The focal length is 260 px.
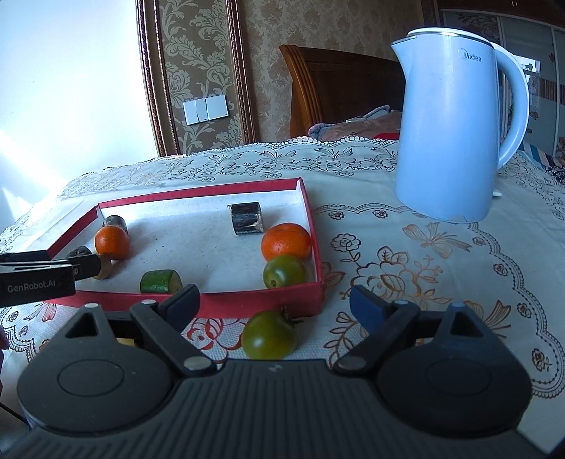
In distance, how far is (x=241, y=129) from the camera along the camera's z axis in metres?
1.037

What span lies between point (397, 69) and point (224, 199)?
190.2cm

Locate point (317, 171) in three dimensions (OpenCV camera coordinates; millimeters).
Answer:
(74, -89, 440)

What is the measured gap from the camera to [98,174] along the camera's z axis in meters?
0.662

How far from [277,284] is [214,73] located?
95.7 centimetres

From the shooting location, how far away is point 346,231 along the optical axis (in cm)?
27.4

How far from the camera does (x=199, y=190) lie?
0.338 meters

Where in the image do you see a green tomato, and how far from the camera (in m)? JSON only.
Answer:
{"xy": [284, 270], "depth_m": 0.190}

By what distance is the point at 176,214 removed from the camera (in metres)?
0.348

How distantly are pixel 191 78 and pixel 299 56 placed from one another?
0.533 m

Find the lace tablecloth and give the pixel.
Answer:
[424, 254]

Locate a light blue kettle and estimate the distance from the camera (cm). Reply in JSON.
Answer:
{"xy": [455, 135], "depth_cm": 23.0}

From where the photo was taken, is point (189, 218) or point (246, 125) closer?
point (189, 218)

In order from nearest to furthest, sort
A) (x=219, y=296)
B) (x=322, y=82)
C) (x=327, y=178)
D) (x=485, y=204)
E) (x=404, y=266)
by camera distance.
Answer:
(x=219, y=296) < (x=404, y=266) < (x=485, y=204) < (x=327, y=178) < (x=322, y=82)

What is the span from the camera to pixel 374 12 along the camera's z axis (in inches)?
51.72

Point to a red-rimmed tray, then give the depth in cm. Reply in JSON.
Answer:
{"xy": [247, 300], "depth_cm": 17.2}

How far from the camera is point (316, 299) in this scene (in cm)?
17.4

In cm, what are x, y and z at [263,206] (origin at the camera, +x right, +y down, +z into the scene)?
(-1.4, -2.2, 33.6)

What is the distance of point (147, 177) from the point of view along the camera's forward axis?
1.787ft

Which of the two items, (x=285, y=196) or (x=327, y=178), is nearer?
(x=285, y=196)

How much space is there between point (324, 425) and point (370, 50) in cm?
194.2
